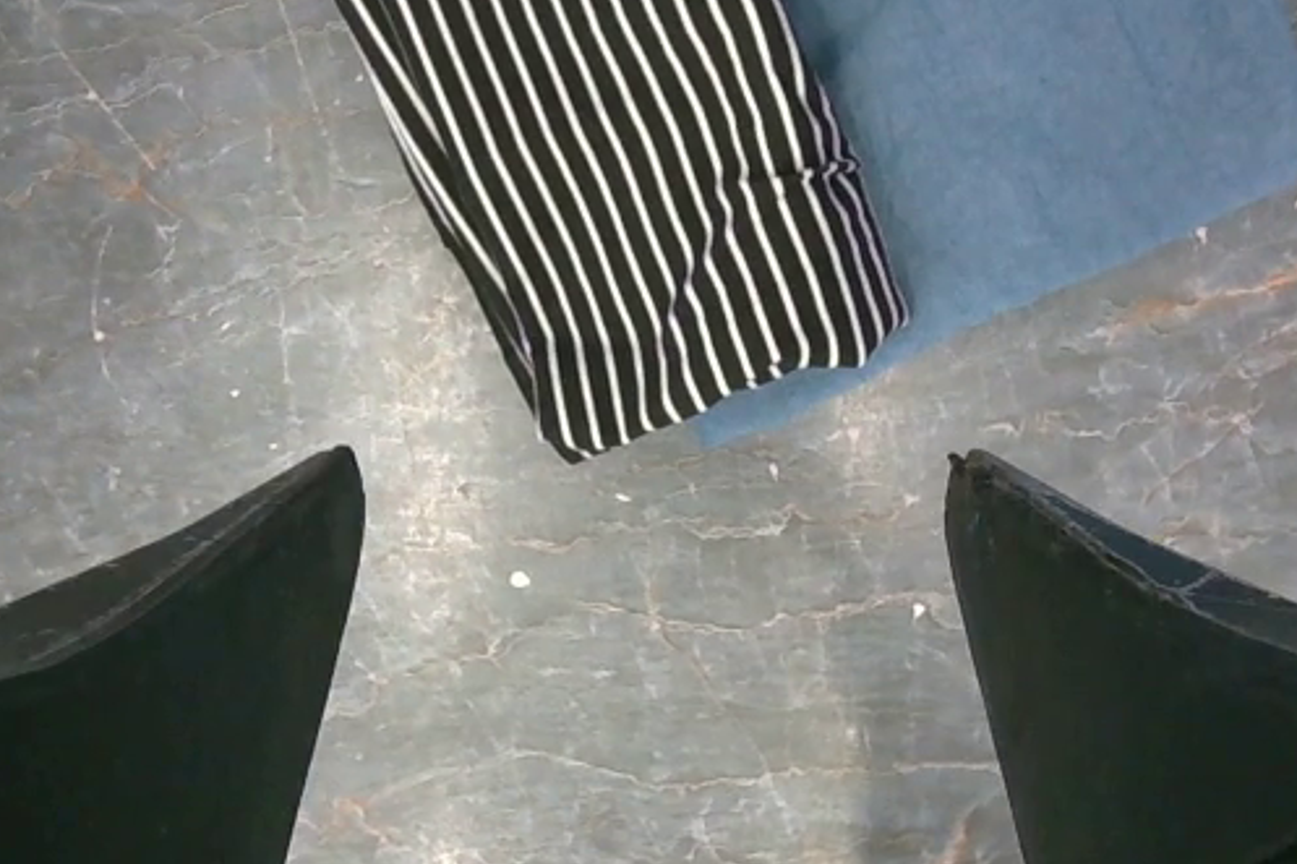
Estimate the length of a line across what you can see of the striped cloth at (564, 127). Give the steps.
Physical span ≈ 13.6 cm
Opposite edges: (419, 189), (791, 31)
Span in pixels = sqrt((791 - 419)^2 + (189 - 31)^2) = 404 px
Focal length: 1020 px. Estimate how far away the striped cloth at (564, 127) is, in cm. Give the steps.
Distance from the camera = focal length * physical span / span in pixels = 1020 * 13.6 / 404 = 34.3 cm
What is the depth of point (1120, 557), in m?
0.102
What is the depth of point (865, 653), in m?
0.402
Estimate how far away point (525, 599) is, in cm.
41.1
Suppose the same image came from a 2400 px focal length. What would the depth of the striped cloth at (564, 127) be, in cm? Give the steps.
Distance from the camera = focal length * physical span / span in pixels = 2400 * 13.6 / 404 = 80.8 cm
